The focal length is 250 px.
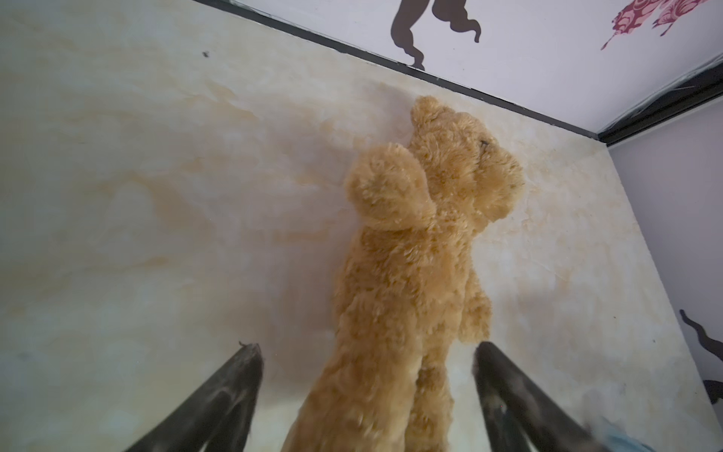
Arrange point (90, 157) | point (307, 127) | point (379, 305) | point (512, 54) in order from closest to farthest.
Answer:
point (379, 305), point (90, 157), point (307, 127), point (512, 54)

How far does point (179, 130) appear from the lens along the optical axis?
0.202 meters

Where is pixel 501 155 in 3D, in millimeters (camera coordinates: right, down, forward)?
(108, -44, 200)

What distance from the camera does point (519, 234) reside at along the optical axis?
1.141ft

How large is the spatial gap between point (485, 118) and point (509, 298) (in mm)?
252

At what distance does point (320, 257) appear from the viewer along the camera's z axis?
221 millimetres

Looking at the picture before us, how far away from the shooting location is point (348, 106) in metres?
0.284

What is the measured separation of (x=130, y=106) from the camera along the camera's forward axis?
19.2cm

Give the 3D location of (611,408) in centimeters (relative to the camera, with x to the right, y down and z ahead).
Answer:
(31.5, 23.2, 32.4)

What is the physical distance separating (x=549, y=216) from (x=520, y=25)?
0.868 ft

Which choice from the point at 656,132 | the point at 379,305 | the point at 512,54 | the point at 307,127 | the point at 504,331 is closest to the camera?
the point at 379,305

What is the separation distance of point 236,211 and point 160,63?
0.443ft

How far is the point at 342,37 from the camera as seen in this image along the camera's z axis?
32.7cm

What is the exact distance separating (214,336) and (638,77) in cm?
77.0

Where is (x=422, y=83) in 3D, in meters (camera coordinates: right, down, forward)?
(0.079, -0.171, 0.352)

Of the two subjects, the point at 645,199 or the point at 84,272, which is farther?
the point at 645,199

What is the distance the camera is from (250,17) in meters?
0.267

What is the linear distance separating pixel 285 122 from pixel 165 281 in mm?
157

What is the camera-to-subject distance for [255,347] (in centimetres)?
9.2

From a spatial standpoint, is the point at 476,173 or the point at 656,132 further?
the point at 656,132

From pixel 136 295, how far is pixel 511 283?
0.362 metres

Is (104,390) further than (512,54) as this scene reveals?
No

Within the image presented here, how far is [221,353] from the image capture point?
6.76 inches
